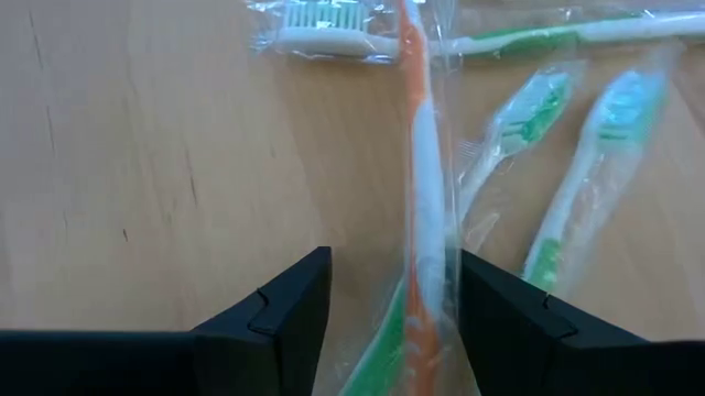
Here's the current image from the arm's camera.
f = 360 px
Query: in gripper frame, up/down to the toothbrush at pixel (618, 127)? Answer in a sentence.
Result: You need 1.5 inches up.
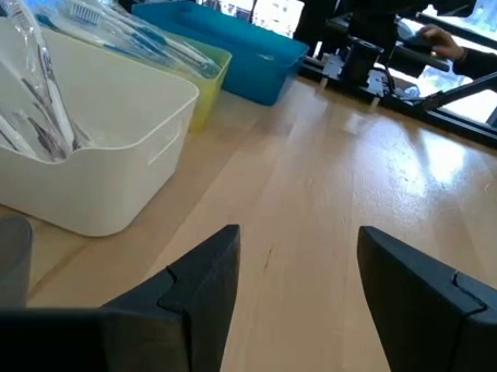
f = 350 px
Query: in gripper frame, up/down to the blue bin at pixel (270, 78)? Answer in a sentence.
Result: You need 0.8 inches up.
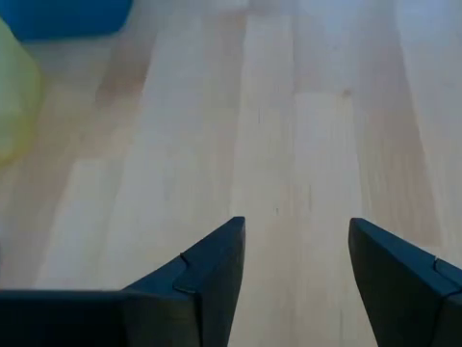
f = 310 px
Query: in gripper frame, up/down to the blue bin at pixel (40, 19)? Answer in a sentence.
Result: You need 3.9 inches up.
